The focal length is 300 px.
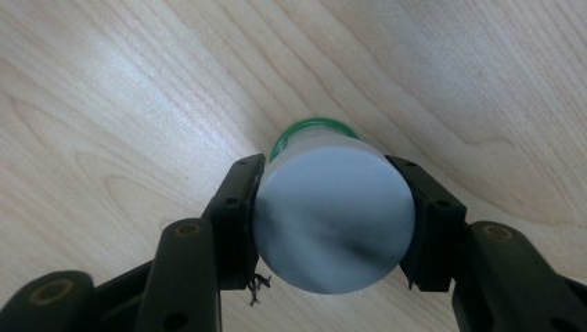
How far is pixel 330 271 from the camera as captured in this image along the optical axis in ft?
0.258

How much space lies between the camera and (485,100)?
0.385ft

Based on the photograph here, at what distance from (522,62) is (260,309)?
0.502 ft

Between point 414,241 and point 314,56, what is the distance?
74 mm

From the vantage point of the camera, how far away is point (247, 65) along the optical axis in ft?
0.374

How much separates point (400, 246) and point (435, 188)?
0.058ft

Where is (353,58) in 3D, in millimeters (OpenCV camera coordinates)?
(23, -40, 113)

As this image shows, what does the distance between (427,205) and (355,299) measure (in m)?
0.090

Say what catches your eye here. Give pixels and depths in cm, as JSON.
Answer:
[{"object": "small round container", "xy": [332, 222], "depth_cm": 7.6}]

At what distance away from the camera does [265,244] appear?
78 millimetres

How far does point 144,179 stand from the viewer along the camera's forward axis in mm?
127

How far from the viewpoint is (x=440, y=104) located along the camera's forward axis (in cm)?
11.8

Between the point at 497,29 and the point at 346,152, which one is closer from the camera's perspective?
the point at 346,152

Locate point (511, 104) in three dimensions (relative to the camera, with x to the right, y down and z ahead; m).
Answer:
(0.086, -0.024, 0.118)

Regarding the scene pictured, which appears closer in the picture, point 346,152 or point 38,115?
point 346,152

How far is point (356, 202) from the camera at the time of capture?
7.5cm

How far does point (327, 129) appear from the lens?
0.116 meters

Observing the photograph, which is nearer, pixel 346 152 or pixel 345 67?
pixel 346 152
